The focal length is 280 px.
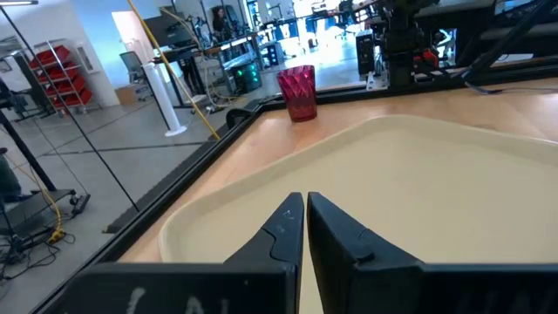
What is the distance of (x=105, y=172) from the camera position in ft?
10.076

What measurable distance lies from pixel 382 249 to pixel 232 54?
5.382 metres

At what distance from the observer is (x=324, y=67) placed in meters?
4.859

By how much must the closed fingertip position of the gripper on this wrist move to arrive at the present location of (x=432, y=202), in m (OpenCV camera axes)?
(0.165, 0.031, 0.216)

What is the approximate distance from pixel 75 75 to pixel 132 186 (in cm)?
410.0

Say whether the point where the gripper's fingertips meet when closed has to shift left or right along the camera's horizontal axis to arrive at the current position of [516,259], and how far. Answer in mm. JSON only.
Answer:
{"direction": "right", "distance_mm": 192}

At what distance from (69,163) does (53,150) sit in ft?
1.873

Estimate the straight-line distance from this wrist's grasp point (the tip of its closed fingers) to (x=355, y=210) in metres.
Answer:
0.251

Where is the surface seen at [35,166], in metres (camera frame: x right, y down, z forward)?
(-2.248, 0.059, 2.551)

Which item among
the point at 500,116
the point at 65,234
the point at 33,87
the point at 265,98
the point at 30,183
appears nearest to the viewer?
the point at 500,116

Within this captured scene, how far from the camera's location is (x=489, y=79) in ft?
1.990

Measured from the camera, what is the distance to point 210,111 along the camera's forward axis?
4.314 meters

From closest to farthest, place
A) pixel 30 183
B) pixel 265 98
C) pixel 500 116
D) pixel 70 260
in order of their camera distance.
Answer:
1. pixel 500 116
2. pixel 265 98
3. pixel 70 260
4. pixel 30 183

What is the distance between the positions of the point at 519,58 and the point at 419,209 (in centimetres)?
68.1

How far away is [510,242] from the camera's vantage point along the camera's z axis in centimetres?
25.4

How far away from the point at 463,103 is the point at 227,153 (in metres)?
0.486

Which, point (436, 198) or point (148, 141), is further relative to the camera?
point (148, 141)

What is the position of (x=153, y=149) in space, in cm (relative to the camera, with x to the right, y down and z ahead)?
(-155.3, -12.3, 340.9)

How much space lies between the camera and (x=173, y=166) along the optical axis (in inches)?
110.99

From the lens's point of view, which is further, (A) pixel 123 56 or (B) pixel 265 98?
(A) pixel 123 56

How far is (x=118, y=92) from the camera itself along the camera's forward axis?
18.125ft

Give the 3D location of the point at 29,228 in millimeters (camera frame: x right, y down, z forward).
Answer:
(-1962, 532, 2173)

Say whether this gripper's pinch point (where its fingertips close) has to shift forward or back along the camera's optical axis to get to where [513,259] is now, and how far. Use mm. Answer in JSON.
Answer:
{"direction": "forward", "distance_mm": 131}

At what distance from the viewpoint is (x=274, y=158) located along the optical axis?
52.4cm

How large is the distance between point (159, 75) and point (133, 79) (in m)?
2.601

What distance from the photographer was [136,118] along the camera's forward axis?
5.005m

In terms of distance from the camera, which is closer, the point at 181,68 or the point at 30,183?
the point at 30,183
